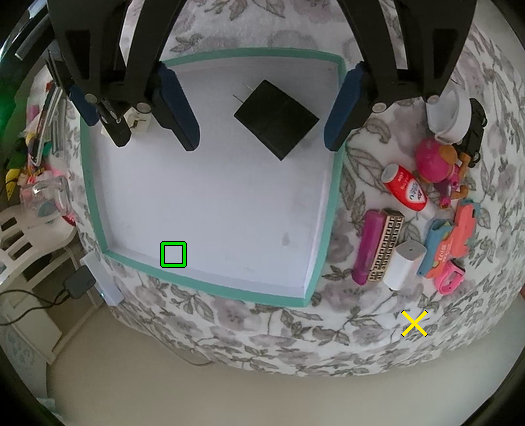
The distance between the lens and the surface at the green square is 22.8 centimetres.
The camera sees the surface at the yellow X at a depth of 21.8 centimetres.
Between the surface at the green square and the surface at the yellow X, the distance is 39.2 centimetres.
